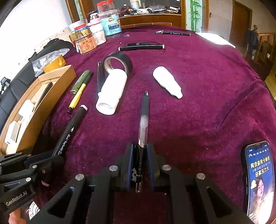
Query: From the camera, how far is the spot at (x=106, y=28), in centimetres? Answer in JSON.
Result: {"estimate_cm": 42.8}
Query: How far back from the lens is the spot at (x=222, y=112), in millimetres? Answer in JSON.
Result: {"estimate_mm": 137}
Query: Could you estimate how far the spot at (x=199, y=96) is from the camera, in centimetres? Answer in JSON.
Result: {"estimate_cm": 16.2}
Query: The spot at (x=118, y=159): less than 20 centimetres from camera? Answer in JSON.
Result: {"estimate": true}
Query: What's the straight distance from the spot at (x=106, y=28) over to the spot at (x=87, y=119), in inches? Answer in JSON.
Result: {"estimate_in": 20.1}
